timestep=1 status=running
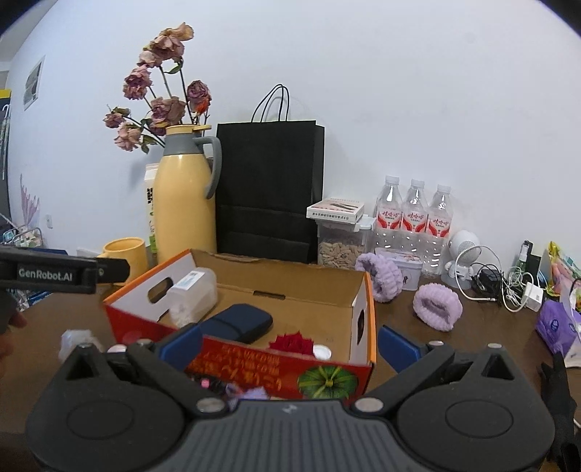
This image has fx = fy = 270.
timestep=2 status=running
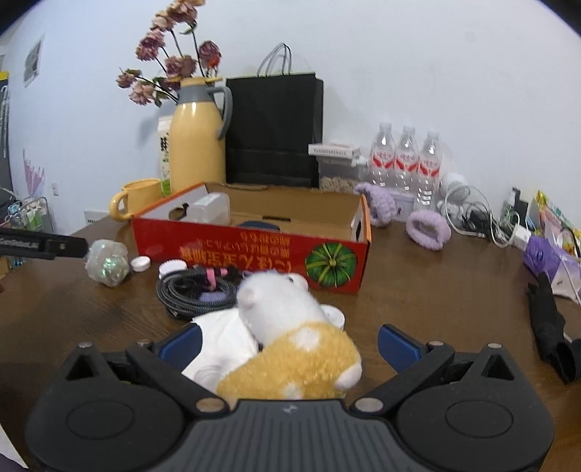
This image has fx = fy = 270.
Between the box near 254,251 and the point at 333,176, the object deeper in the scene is the point at 333,176.
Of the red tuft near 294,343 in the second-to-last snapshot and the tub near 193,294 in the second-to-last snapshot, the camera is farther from the tub.
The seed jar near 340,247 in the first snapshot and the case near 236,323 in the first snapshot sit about 29.4 cm from each other.
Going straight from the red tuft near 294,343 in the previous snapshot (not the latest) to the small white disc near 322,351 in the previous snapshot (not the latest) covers 4.5 cm.
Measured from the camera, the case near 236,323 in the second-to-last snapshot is 34.8 cm away.
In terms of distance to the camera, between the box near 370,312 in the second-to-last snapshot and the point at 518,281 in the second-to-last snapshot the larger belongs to the point at 518,281 in the second-to-last snapshot.
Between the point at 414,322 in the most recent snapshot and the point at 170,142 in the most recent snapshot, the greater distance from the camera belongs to the point at 170,142 in the most recent snapshot.
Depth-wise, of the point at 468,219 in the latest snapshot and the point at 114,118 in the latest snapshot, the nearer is the point at 468,219 in the latest snapshot.
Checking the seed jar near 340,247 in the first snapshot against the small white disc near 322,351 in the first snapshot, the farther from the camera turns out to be the seed jar.
